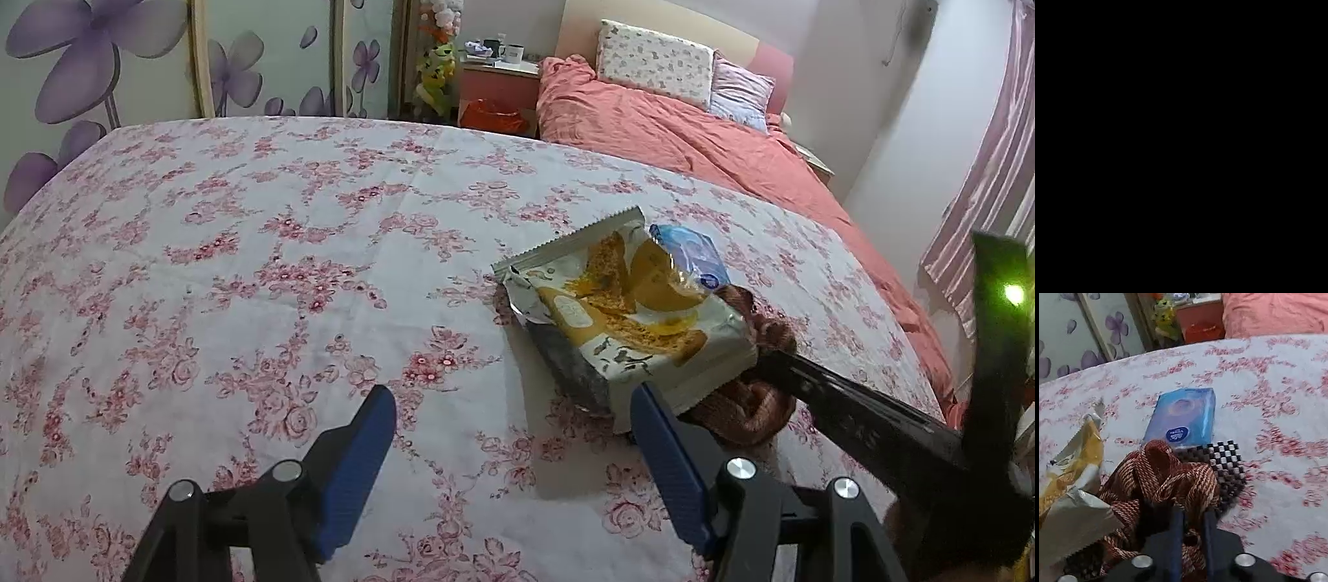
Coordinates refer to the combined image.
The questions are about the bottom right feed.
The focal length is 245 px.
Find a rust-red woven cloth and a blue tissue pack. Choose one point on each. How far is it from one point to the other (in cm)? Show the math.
Rust-red woven cloth: pixel (1169, 487), depth ≈ 12.9 cm
Blue tissue pack: pixel (1181, 419), depth ≈ 19.1 cm
Offset in the image plane ≈ 4.5 cm
Depth offset = 19.1 - 12.9 = 6.2 cm
Distance = sqrt(offset in the image plane^2 + depth offset^2) = sqrt(4.5^2 + 6.2^2) = 7.7 cm
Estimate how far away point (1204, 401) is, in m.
0.201
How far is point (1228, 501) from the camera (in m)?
0.154
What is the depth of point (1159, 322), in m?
1.948
